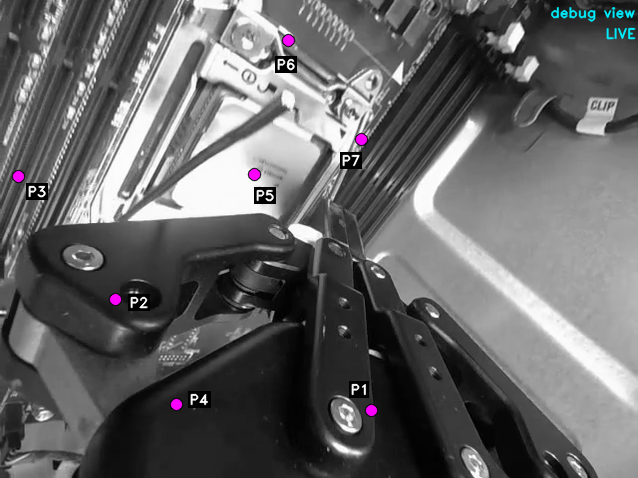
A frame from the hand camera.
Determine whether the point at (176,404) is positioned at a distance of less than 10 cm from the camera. yes
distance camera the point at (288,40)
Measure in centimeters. 11.4 cm
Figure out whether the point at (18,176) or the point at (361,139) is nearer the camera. the point at (18,176)
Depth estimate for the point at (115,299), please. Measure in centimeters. 6.5 cm
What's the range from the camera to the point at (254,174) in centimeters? 13.3 cm
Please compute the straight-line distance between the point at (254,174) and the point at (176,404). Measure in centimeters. 8.8 cm
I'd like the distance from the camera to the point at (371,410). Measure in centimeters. 6.7 cm
